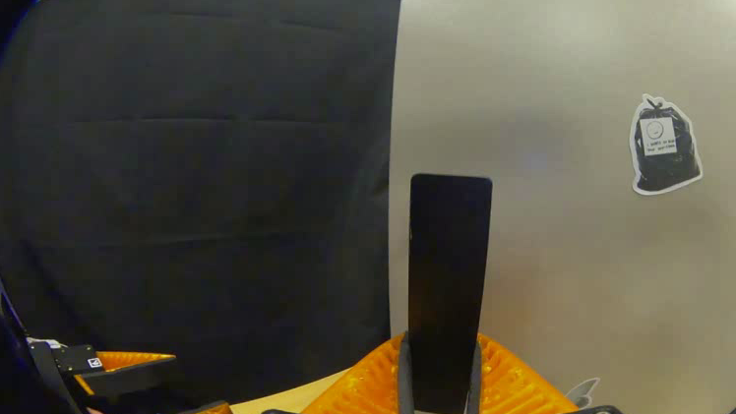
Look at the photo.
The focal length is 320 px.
### If I drew a straight line from the spot at (569, 407) to the spot at (389, 408), how long would it be (cm)? Number only.
6.0

### What distance is the spot at (479, 303) from the camera at (cm)? Number only.
11.8

### depth of the spot at (441, 340)
(Unit: cm) Number only.
12.6

### If I'm looking through this camera, how far away is the spot at (569, 407) (cm)? Number only.
6.7

### The spot at (673, 22) is how far from the spot at (544, 406) (cm)? Number only.
21.7

